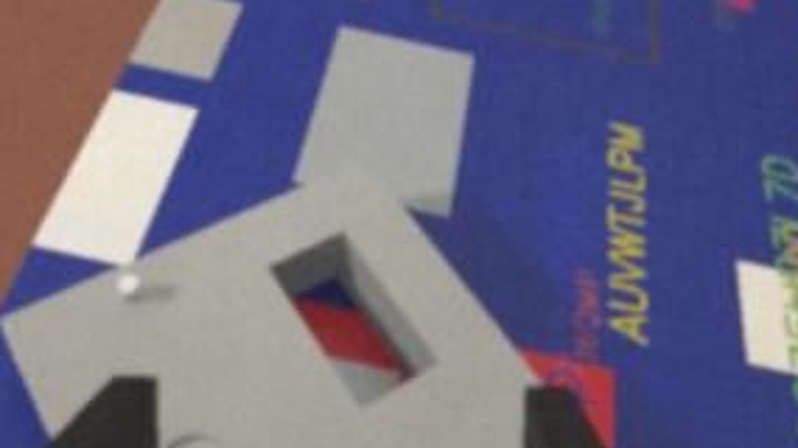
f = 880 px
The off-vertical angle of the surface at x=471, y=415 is 90°.
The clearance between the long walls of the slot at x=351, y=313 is 2.9 cm.
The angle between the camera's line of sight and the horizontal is 54°.
